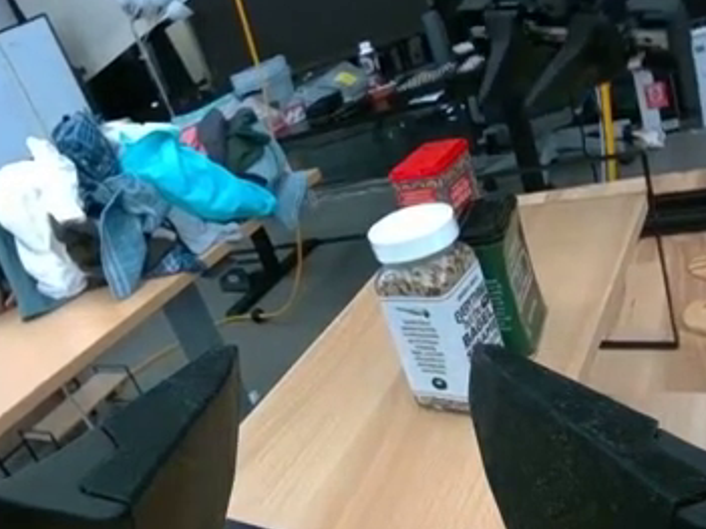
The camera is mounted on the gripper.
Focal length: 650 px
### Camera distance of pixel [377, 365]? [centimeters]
43 cm

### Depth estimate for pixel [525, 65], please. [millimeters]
534 mm

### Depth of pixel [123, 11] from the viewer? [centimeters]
381 cm

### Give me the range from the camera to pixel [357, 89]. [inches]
94 in

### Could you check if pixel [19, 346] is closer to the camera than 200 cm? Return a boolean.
true

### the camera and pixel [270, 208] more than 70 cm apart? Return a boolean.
true

